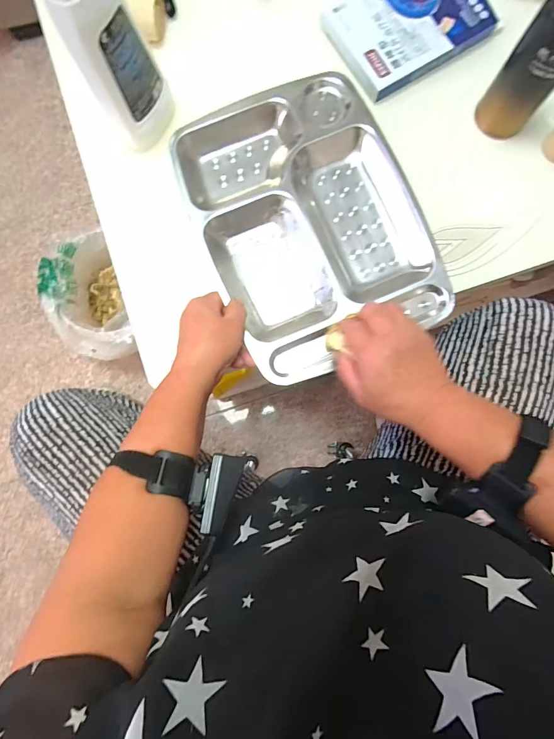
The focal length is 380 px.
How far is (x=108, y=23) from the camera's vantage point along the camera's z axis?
13.13 inches

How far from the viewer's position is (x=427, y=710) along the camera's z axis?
0.179 meters

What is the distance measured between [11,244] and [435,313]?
0.947m

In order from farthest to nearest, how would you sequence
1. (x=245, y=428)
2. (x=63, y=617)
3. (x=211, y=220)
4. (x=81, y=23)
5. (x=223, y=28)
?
(x=245, y=428) > (x=223, y=28) > (x=211, y=220) > (x=81, y=23) > (x=63, y=617)

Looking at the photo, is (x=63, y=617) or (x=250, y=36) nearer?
(x=63, y=617)

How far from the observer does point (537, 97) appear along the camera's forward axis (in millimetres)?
416

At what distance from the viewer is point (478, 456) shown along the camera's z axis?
1.017ft

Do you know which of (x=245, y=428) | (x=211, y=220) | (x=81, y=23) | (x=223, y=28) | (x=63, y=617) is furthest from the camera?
(x=245, y=428)

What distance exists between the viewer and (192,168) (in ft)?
1.490

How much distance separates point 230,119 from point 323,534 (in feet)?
1.514

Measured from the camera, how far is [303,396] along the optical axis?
0.863m

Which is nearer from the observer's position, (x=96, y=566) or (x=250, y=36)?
(x=96, y=566)

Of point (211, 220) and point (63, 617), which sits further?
point (211, 220)

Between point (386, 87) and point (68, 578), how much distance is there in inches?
23.49

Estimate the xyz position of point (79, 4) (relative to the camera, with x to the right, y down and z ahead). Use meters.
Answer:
(-0.161, -0.297, 0.306)

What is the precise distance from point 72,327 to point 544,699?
74.2 centimetres

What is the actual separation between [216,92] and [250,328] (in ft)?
1.090

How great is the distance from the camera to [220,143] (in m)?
0.455

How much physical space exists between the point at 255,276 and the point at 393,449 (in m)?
0.280

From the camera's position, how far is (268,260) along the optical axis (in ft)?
1.494

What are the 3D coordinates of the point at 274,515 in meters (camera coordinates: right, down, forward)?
(-0.002, 0.155, 0.399)

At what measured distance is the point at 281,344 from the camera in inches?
16.52

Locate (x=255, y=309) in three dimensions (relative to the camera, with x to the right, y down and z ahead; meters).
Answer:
(-0.026, -0.071, 0.443)
